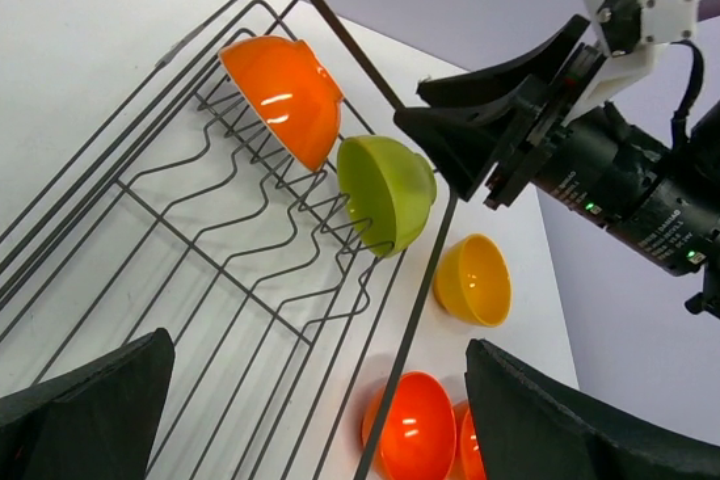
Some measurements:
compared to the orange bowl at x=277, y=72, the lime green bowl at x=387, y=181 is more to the right in this shot.
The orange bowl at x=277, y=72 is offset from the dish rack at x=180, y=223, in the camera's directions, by 83 millimeters right, 99 millimeters up and 51 millimeters back.
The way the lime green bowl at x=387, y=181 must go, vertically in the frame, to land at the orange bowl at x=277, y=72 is up.
